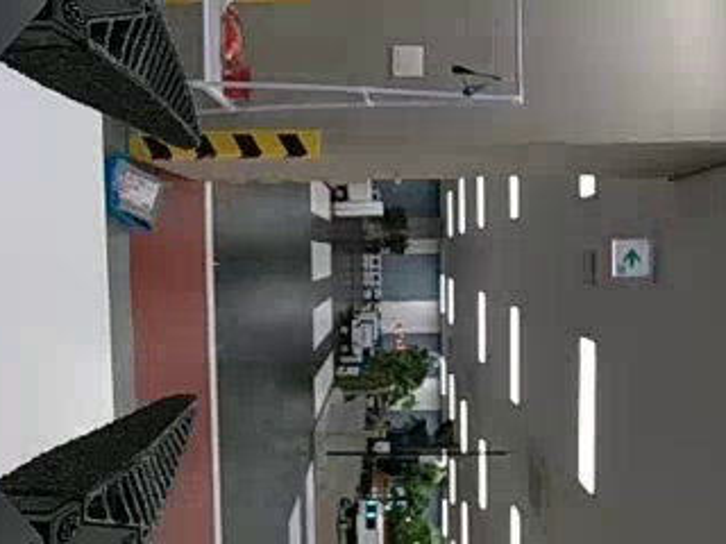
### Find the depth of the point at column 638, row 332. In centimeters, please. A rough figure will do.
312

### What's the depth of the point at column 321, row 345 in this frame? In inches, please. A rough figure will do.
291

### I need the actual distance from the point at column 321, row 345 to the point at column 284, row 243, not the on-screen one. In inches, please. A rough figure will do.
105

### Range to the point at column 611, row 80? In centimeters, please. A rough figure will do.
192

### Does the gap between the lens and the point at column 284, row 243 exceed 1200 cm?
No.

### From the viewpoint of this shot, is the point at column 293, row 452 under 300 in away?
Yes.

